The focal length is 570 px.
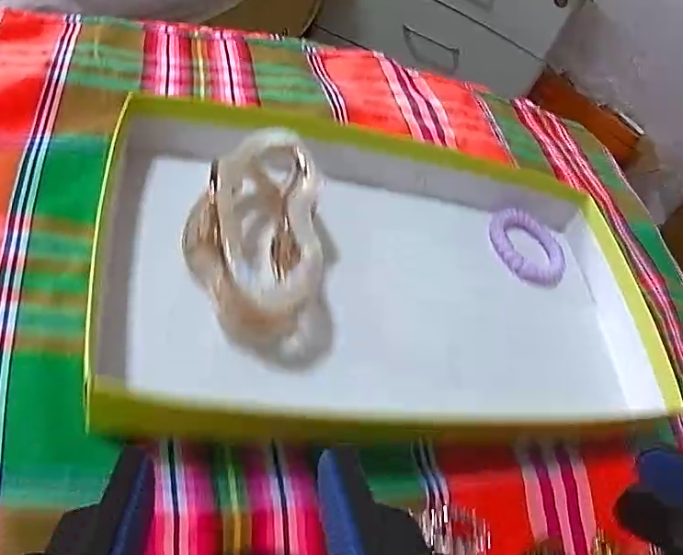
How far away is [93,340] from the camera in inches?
6.14

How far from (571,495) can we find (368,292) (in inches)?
5.28

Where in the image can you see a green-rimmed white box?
(109, 271)

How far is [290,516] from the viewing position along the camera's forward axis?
0.178 m

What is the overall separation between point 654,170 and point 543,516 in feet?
4.635

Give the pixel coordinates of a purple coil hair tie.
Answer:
(525, 244)

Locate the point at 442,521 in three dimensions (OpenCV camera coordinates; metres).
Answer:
(0.041, 0.089, 0.196)

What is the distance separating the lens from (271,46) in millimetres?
358

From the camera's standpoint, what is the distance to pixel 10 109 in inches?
9.36

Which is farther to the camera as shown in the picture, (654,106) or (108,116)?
(654,106)

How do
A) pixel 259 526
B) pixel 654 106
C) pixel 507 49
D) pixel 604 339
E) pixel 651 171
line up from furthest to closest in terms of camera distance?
pixel 651 171 > pixel 654 106 > pixel 507 49 > pixel 604 339 > pixel 259 526

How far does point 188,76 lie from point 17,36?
0.110 meters

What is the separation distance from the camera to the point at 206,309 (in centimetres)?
21.5

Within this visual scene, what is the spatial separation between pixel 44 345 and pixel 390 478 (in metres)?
0.136

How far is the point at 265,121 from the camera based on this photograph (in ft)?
0.859

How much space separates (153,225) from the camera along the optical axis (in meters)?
0.231

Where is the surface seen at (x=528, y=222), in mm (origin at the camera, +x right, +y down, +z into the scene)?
(115, -34, 333)

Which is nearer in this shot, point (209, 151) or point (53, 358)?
point (53, 358)

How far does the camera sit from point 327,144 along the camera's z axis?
28.0 centimetres
